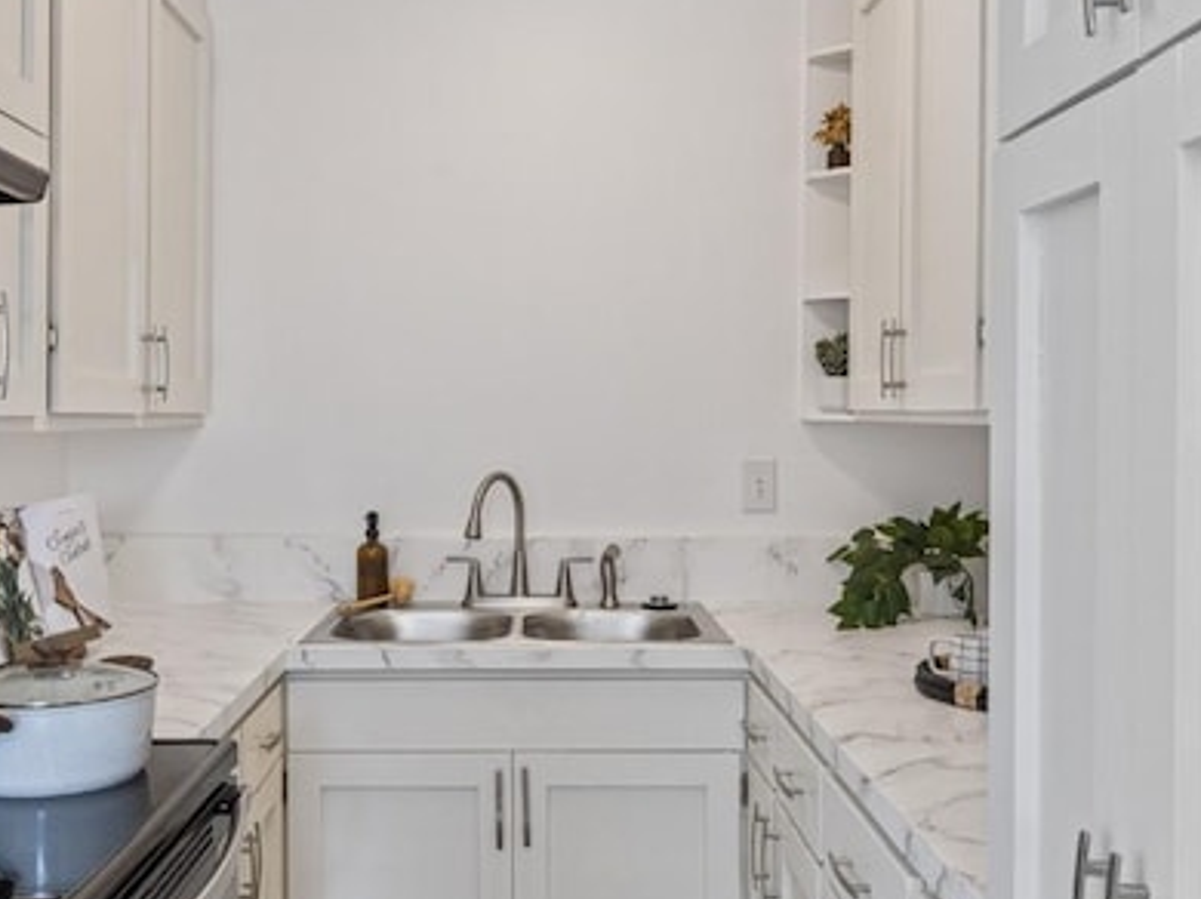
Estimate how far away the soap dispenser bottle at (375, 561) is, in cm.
295.9
